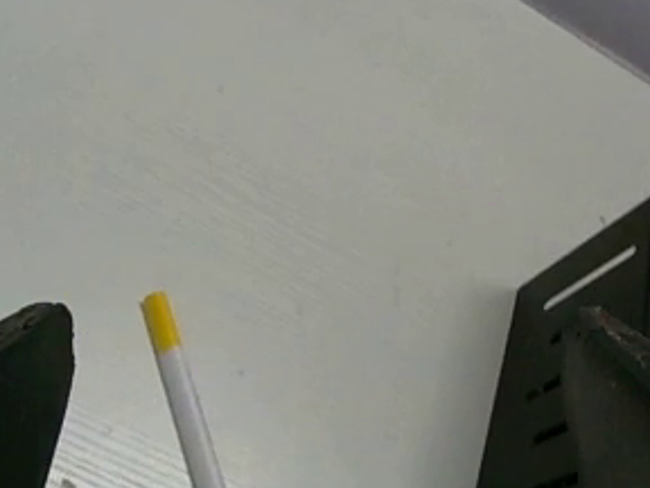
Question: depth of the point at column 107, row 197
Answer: 47 centimeters.

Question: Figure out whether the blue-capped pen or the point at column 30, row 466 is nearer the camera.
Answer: Not in the image.

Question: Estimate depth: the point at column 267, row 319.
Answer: 48 centimeters.

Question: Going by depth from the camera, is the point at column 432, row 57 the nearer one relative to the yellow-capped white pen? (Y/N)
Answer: N.

